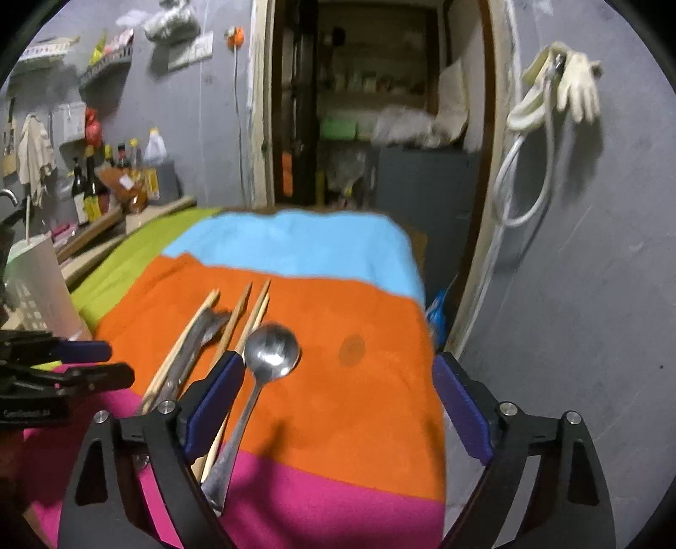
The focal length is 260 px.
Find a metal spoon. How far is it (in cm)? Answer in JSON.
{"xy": [271, 349], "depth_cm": 18.8}
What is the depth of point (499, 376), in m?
0.729
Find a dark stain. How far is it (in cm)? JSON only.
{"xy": [353, 349], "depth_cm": 20.3}
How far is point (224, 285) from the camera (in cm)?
27.7
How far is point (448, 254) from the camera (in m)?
1.146
